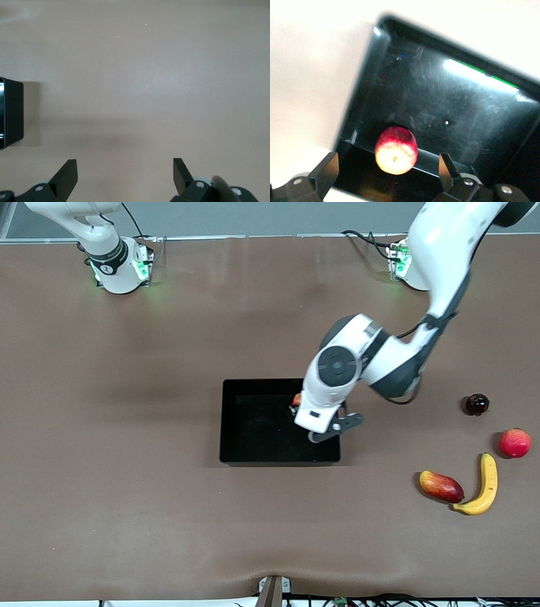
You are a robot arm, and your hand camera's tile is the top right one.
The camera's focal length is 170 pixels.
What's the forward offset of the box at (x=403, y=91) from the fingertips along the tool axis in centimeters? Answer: 13
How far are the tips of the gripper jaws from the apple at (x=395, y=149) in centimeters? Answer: 8
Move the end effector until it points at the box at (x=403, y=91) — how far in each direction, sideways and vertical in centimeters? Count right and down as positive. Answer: +2, -6
